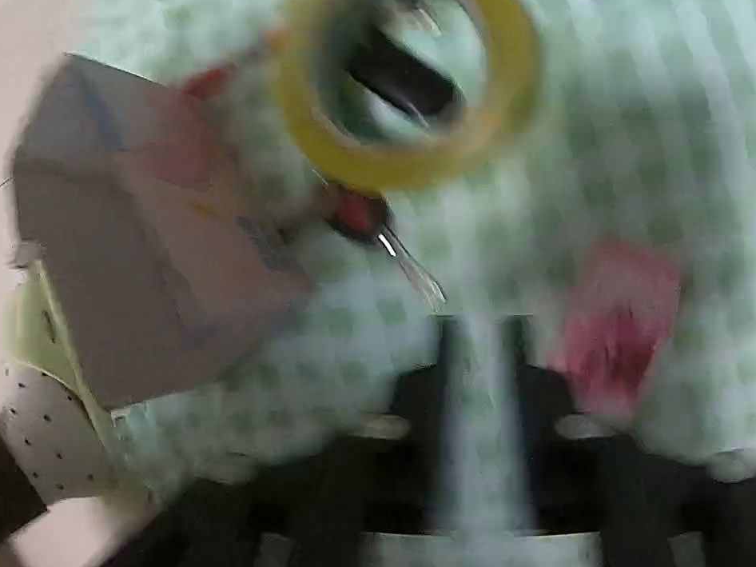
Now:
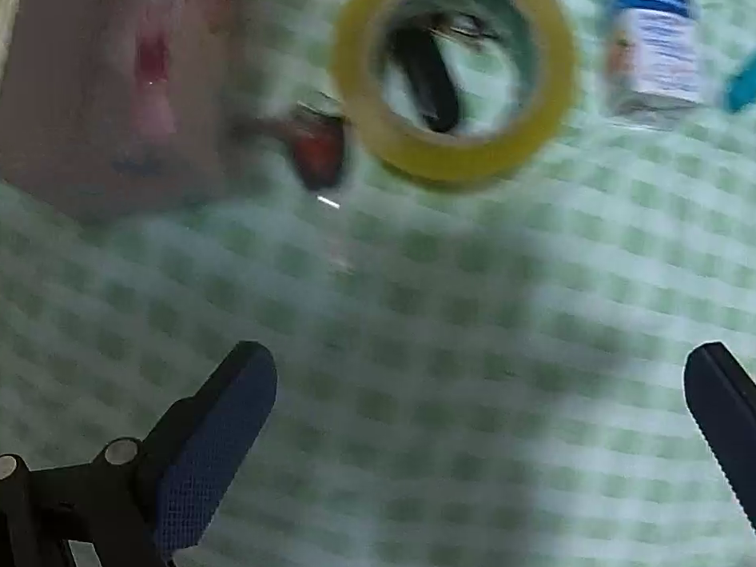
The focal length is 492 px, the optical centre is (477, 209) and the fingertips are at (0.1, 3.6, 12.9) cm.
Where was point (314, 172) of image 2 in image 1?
[363, 228]
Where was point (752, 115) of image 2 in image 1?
out of view
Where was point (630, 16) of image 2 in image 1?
out of view
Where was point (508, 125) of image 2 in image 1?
[494, 73]
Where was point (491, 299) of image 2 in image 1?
[580, 244]
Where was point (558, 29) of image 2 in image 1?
out of view
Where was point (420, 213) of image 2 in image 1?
[473, 202]
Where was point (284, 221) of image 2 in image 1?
[365, 283]
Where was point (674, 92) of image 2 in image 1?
out of view
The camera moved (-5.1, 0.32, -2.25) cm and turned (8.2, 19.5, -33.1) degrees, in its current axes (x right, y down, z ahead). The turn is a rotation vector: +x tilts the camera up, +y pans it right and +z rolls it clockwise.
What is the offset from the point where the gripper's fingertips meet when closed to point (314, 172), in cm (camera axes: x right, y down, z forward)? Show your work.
In image 1: (363, 228)
Lens distortion: small
Corrected for the turn = (363, 228) rotated by (-8.2, -19.5, 33.1) degrees = (160, 175)
Parallax in x = 160 − 314 = -154 px
Pixels from centre = 160 − 477 = -317 px
Depth = (focal length × move right − pixels from centre × move ahead) / parallax = (492 × (-5.1) − (-317) × (-2.25)) / (-154) = (-2509.2 − 713.25) / (-154) = -3222.45 / (-154) = 20.9 cm
Right of the camera ≈ -7.2 cm
Down from the camera ≈ -1.6 cm
From the fingertips = (right, down, depth) − fingertips = (-7.2, -1.6, 20.9) − (0.1, 3.6, 12.9) = (-7.3, -5.2, 8.0) cm
Would the fingertips close on that exact spot? no
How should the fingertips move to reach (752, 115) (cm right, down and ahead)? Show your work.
In image 1: out of view, so can't triangulate
Estimated depth ≈ 26.8 cm
Right of the camera ≈ 17.2 cm
Down from the camera ≈ -5.9 cm
From the fingertips = (right, down, depth) − fingertips = (17.2, -5.9, 26.8) − (0.1, 3.6, 12.9) = (17.1, -9.5, 13.9) cm
Would the fingertips close on that exact spot? no
